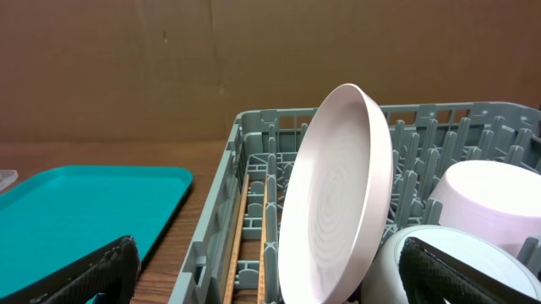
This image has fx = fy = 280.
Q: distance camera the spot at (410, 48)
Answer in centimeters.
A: 53.2 centimeters from the camera.
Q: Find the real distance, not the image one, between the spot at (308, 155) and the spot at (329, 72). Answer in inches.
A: Straight line: 12.6 inches.
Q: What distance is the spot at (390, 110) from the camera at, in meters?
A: Looks like 0.478 meters.
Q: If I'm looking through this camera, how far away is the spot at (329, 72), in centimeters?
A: It's 56.4 centimeters away.
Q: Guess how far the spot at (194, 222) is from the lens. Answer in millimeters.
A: I'd say 387 millimeters.
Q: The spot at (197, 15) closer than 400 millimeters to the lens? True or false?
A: false
